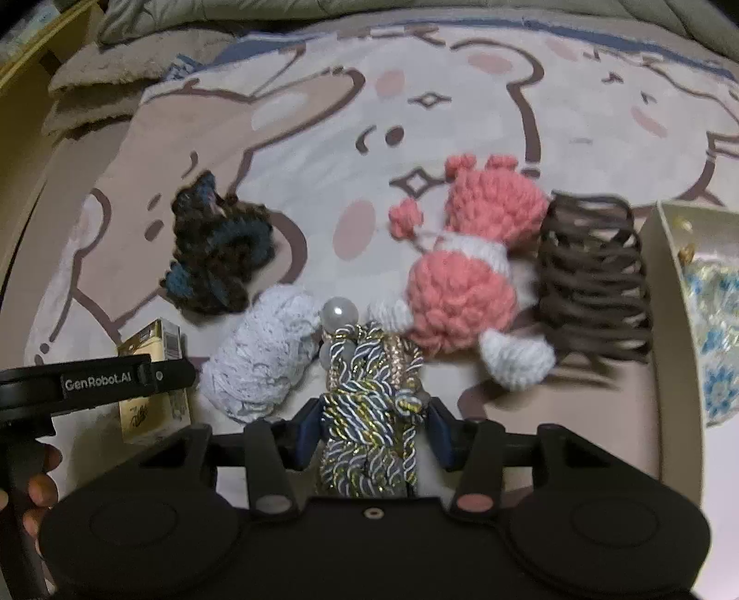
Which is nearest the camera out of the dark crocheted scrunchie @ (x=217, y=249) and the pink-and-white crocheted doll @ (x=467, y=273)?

Pretty sure it's the pink-and-white crocheted doll.

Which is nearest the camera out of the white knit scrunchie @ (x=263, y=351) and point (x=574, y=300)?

Pretty sure it's point (x=574, y=300).

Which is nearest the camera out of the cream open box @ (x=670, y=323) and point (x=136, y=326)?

Pretty sure it's the cream open box @ (x=670, y=323).

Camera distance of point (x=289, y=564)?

It's about 4.1cm away.

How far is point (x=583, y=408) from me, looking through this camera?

Close to 15.4cm.

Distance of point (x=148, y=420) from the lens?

The camera is 17.1cm from point (x=148, y=420).

